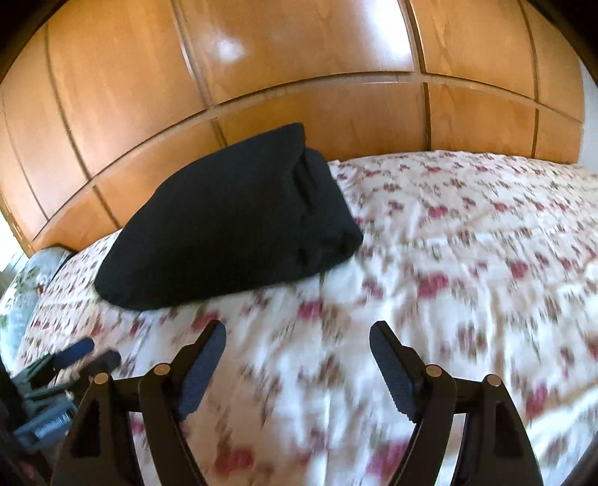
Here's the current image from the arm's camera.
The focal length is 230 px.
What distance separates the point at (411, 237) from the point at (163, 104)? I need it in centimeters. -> 46.8 centimeters
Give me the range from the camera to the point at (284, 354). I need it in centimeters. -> 14.4 centimeters
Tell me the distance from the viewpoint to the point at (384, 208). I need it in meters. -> 0.235 meters
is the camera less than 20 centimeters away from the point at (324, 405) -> yes
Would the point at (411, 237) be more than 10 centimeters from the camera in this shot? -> yes
